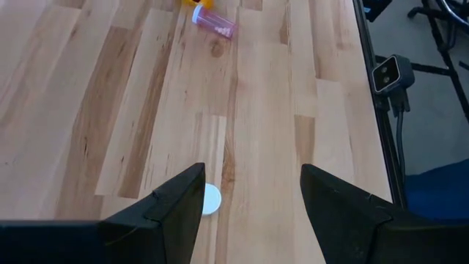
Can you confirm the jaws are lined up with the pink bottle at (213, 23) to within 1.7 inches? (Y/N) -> N
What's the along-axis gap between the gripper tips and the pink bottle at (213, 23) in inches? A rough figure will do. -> 12 inches
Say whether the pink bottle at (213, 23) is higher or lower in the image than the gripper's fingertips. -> higher
